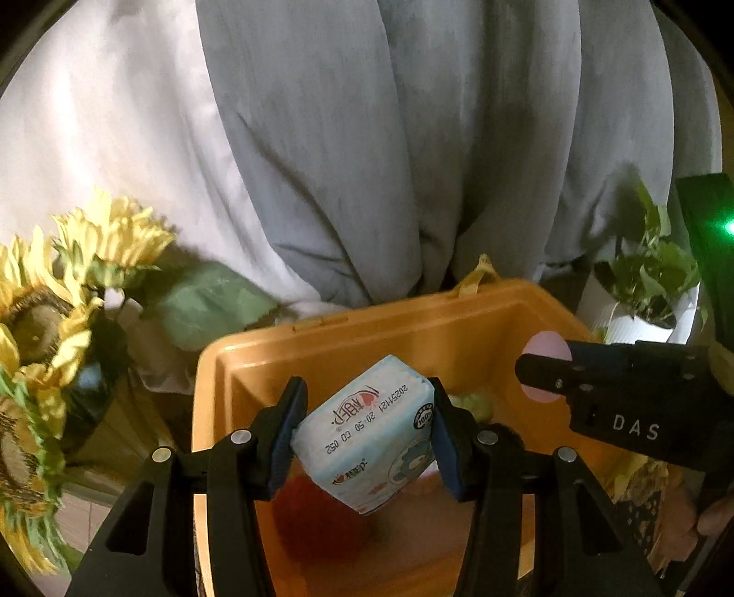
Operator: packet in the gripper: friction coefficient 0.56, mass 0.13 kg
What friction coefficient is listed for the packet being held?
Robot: The packet's listed friction coefficient is 0.56.
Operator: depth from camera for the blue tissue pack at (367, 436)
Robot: I'd estimate 8.7 centimetres.
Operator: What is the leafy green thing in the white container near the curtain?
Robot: It is a potted plant.
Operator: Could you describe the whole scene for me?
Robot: A black gripper holds a small light blue and white packet over an orange plastic bin with a few items inside. Yellow sunflowers stand on the left and a leafy green plant in a white pot is on the right, with grey and white curtains behind. Another black device marked "DAS" reaches in from the right, with part of a hand near it.
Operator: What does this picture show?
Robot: It shows a black gripper holding a light blue and white packet above an orange bin, in front of grey and white curtains.
